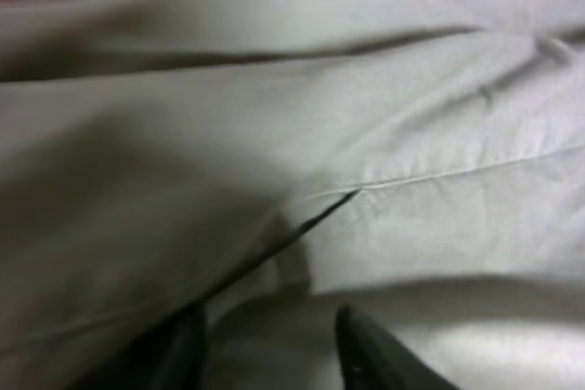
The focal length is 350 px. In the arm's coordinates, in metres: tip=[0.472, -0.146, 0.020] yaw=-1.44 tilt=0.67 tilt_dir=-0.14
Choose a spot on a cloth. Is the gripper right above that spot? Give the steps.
Cloth: pixel (150, 129)
Spot straight below the gripper: (250, 305)
Gap right in the picture ≈ -0.038 m
Gap up in the picture ≈ 0.063 m
Picture right, in the arm's axes = (cos(yaw), sin(yaw)) = (cos(-1.44), sin(-1.44)) = (0.130, -0.991)
Picture up, in the arm's axes = (-sin(yaw), cos(yaw)) = (0.991, 0.130)
Move = gap right × picture right + gap up × picture up = -0.038 × (0.130, -0.991) + 0.063 × (0.991, 0.130) = (0.057, 0.046) m
Goal = tip + move = (0.472, -0.146) + (0.057, 0.046) = (0.529, -0.100) m
Distance to move = √(0.057² + 0.046²) = 0.073 m
Lined up (within 0.02 m)? 0.073 ≥ 0.02, so no
